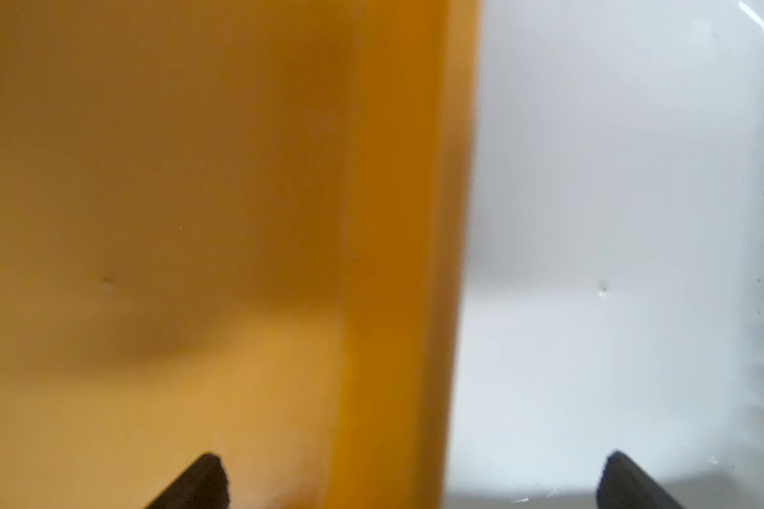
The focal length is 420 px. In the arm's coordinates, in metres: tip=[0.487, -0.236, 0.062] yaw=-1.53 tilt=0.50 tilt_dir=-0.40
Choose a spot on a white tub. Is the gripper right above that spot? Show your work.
White tub: at (737, 300)
Where the gripper would land: (406, 475)
Gap right in the image ≈ 0.143 m
Gap up in the image ≈ 0.024 m
Image right, in the arm's axes = (cos(yaw), sin(yaw)) = (cos(-1.53), sin(-1.53)) = (0.041, -0.999)
Image up, in the arm's axes = (-sin(yaw), cos(yaw)) = (0.999, 0.041)
Move = gap right × image right + gap up × image up = 0.143 × (0.041, -0.999) + 0.024 × (0.999, 0.041) = (0.030, -0.142) m
Goal = tip + move = (0.487, -0.236) + (0.030, -0.142) = (0.517, -0.378) m
Length of the move = √(0.030² + (-0.142)²) = 0.145 m
Lined up (within 0.02 m)? 0.145 ≥ 0.02, so no
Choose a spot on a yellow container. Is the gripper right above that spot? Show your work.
Yellow container: at (144, 73)
Where the gripper would land: (406, 475)
Gap right in the image ≈ -0.065 m
Gap up in the image ≈ 0.093 m
Image right, in the arm's axes = (cos(yaw), sin(yaw)) = (cos(-1.53), sin(-1.53)) = (0.041, -0.999)
Image up, in the arm's axes = (-sin(yaw), cos(yaw)) = (0.999, 0.041)
Move = gap right × image right + gap up × image up = -0.065 × (0.041, -0.999) + 0.093 × (0.999, 0.041) = (0.090, 0.069) m
Goal = tip + move = (0.487, -0.236) + (0.090, 0.069) = (0.577, -0.167) m
Length of the move = √(0.090² + 0.069²) = 0.113 m
Lined up (within 0.02 m)? 0.113 ≥ 0.02, so no
